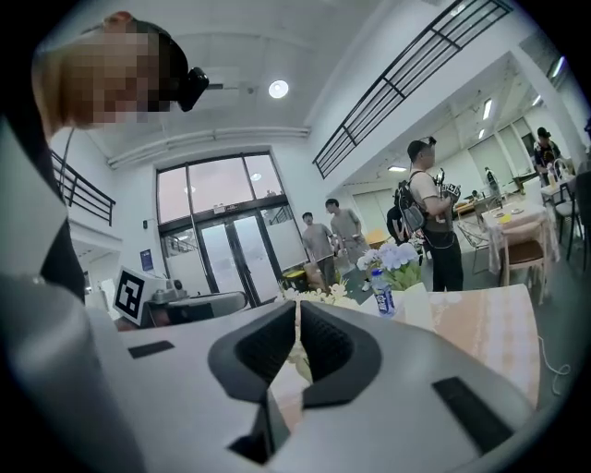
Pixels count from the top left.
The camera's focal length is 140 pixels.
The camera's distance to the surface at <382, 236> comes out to 14.4 feet.
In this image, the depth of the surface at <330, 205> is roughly 7.9 feet.
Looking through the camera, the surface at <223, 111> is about 9.6 feet away.
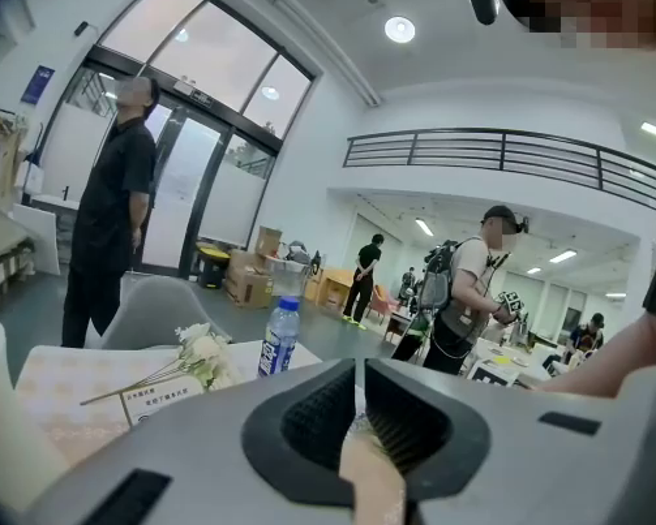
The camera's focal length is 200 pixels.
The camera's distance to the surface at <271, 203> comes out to 11.2 feet.
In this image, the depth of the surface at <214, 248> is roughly 10.5 feet.
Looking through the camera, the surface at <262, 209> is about 11.3 feet away.
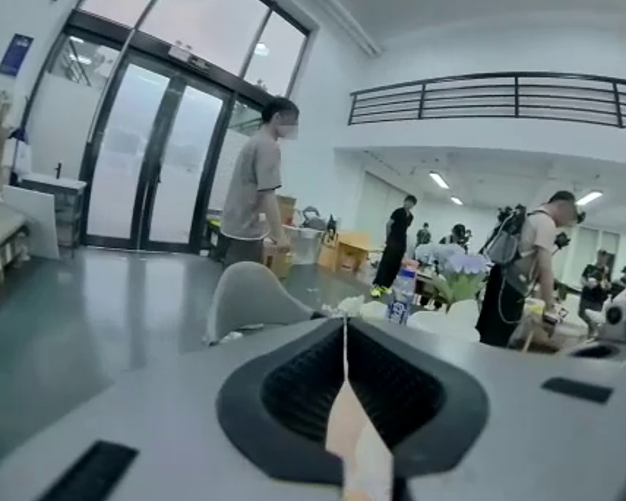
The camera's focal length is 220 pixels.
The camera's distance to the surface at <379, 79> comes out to 11.5 feet.
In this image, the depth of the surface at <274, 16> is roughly 8.6 feet.
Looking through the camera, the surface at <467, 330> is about 1.4 feet away.
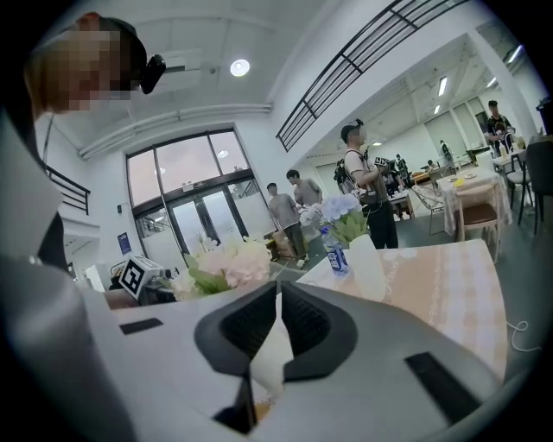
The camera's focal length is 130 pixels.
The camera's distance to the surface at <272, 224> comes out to 13.0 feet.
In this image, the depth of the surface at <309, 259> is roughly 8.6 feet.
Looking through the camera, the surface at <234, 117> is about 12.2 feet away.
